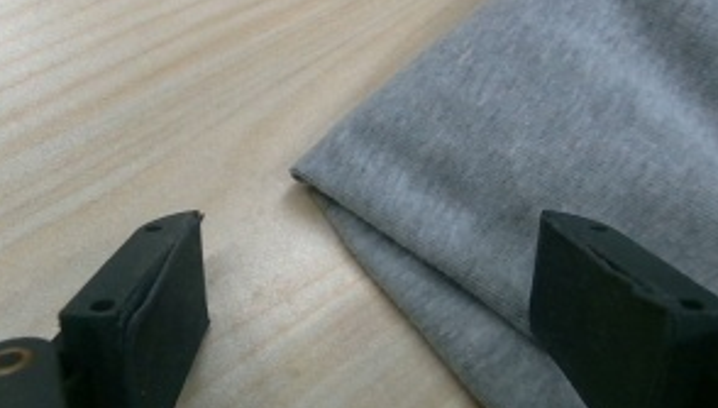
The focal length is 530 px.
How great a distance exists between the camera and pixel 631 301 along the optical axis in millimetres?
71

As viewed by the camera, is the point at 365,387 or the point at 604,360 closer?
the point at 604,360

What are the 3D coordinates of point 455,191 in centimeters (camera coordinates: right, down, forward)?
(1.9, -0.2, 10.6)

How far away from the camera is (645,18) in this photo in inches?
5.85

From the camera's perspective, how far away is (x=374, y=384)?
10.9cm

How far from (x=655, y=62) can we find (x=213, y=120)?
116 mm

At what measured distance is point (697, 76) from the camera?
145 millimetres

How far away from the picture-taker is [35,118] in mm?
119

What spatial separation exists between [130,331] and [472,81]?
87 mm

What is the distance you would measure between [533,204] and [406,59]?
0.065m

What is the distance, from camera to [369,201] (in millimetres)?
114

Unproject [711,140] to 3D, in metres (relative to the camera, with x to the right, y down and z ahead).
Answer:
(0.087, -0.016, 0.136)

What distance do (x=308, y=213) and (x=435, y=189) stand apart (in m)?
0.032

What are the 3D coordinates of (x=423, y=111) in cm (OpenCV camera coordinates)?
(1.3, -1.9, 11.1)

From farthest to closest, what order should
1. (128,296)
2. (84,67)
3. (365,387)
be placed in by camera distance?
1. (84,67)
2. (365,387)
3. (128,296)

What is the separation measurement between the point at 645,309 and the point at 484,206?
0.041 m

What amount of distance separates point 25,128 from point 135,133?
25 mm

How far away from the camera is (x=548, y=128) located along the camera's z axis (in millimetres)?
113

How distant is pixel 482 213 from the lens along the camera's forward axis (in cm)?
10.5

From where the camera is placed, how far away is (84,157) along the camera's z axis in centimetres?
11.7

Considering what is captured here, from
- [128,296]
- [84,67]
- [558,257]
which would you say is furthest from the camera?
[84,67]

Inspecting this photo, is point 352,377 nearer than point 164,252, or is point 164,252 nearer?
point 164,252

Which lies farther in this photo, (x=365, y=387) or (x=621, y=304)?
(x=365, y=387)
